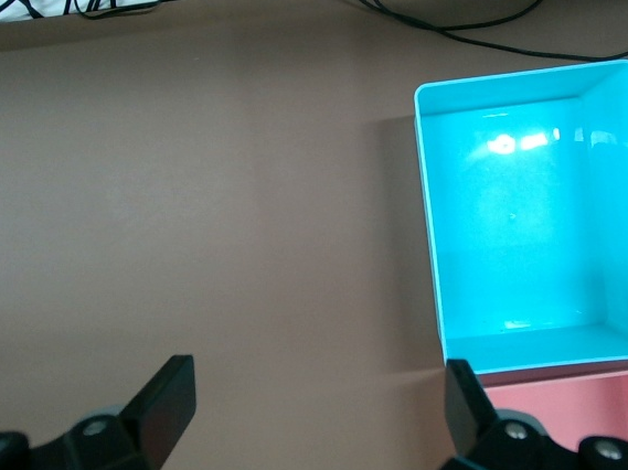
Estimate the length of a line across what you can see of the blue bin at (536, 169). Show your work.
Actual size ≈ 31.9 cm
Opposite edges: (524, 72), (557, 365)
Size in the image = sqrt((557 - 524)^2 + (365 - 72)^2) = 295 px
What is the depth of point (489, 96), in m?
0.517
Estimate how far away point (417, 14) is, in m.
0.568
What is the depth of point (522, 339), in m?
0.531
